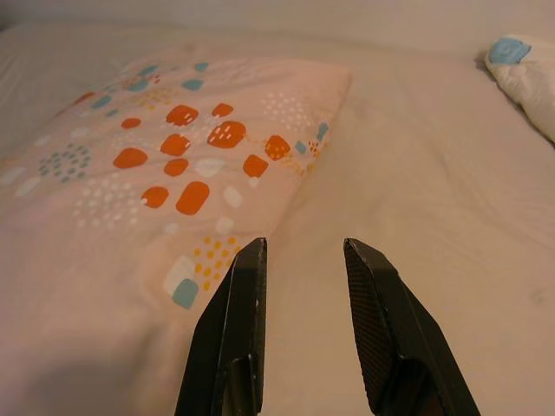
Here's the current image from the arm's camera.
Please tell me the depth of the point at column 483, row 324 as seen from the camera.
426 mm

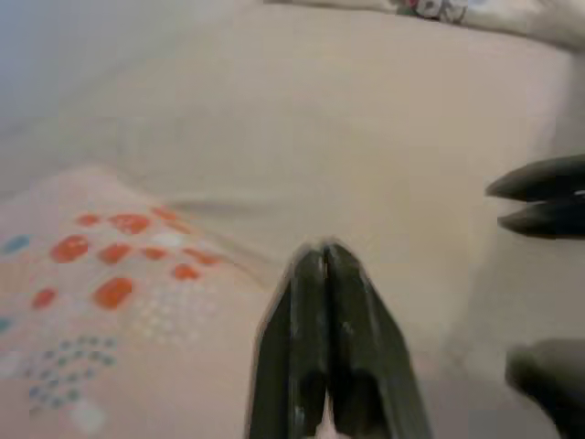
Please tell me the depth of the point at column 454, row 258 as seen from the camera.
448 mm

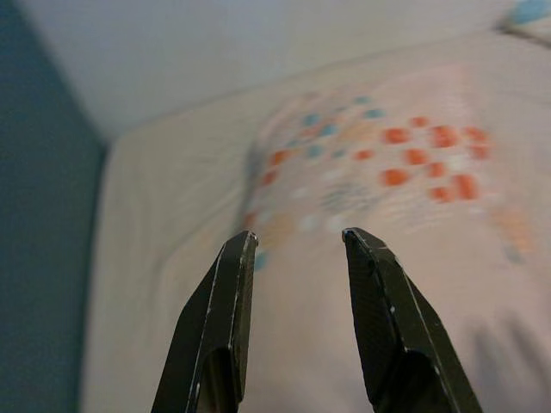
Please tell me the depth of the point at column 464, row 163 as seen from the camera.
433 mm

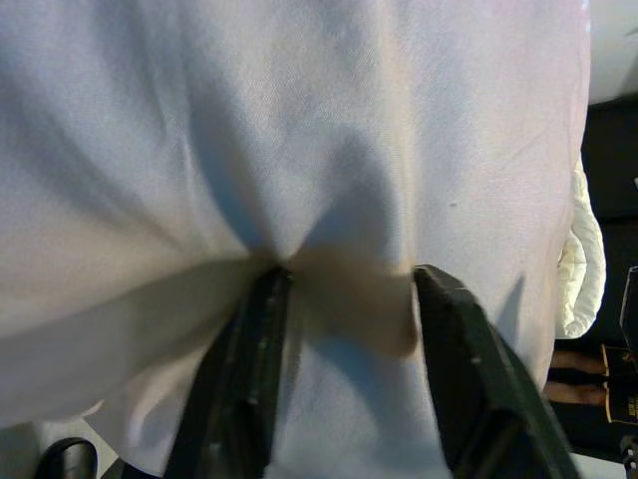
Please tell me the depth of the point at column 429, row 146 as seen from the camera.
95 mm

